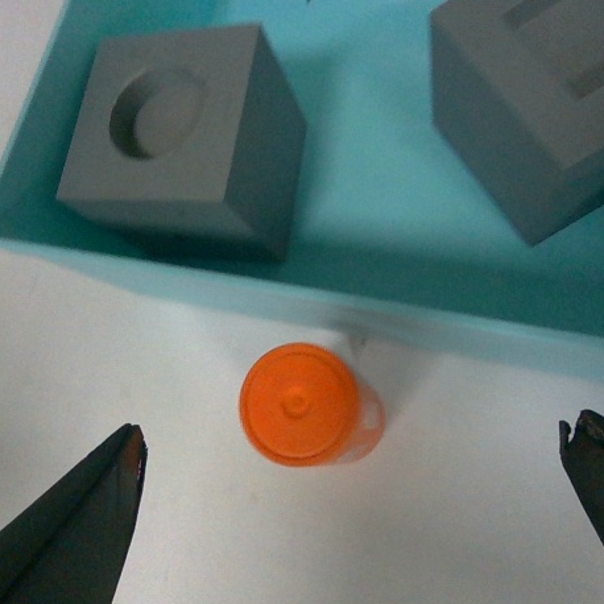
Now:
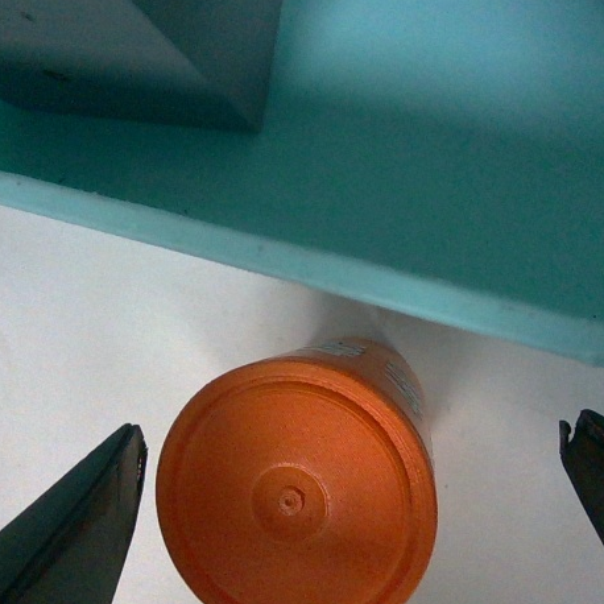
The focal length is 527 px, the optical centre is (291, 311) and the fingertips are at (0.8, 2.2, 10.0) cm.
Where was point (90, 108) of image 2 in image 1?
[187, 252]
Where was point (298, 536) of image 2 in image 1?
[299, 416]
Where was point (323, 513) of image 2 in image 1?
[311, 406]
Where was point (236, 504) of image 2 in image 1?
[272, 405]
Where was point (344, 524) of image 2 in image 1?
[320, 409]
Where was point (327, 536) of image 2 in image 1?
[312, 415]
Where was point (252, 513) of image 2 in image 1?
[279, 408]
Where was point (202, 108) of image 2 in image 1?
[252, 252]
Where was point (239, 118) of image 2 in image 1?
[272, 255]
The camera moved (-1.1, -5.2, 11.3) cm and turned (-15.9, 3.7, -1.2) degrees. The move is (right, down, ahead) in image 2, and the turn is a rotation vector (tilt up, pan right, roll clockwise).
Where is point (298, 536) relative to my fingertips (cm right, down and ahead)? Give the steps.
In image 1: (299, 416)
Lens distortion: small
Without the rotation = (299, 416) rotated by (15.9, -3.7, 1.2) degrees = (264, 268)
Shift in y = 268 - 536 = -268 px
Pixels from centre = 268 - 311 = -43 px
Depth = (focal length * move down - pixels from centre * move ahead) / shift = (527 * (-5.2) - (-43) * 11.3) / (-268) = (-2740.4 - (-485.9)) / (-268) = -2254.5 / (-268) = 8.4 cm
Right of the camera = (x - centre x) * depth / focal length = (298 - 291) * 8.4 / 527 = 0.1 cm
Down from the camera = (y - centre y) * depth / focal length = (536 - 311) * 8.4 / 527 = 3.6 cm
From the fingertips = (right, down, depth) - fingertips = (0.1, 3.6, 8.4) - (0.8, 2.2, 10.0) = (-0.7, 1.4, -1.6) cm
Would the fingertips close on that exact spot? yes
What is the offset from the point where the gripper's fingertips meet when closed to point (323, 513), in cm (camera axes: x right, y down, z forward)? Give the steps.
In image 1: (311, 406)
Lens distortion: small
Without the rotation = (311, 406) rotated by (15.9, -3.7, 1.2) degrees = (276, 259)
Shift in y = 259 - 513 = -254 px
Pixels from centre = 259 - 311 = -52 px
Depth = (focal length * move down - pixels from centre * move ahead) / shift = (527 * (-5.2) - (-52) * 11.3) / (-254) = (-2740.4 - (-587.6)) / (-254) = -2152.8 / (-254) = 8.5 cm
Right of the camera = (x - centre x) * depth / focal length = (323 - 291) * 8.5 / 527 = 0.5 cm
Down from the camera = (y - centre y) * depth / focal length = (513 - 311) * 8.5 / 527 = 3.3 cm
From the fingertips = (right, down, depth) - fingertips = (0.5, 3.3, 8.5) - (0.8, 2.2, 10.0) = (-0.3, 1.1, -1.5) cm
Would the fingertips close on that exact spot? yes
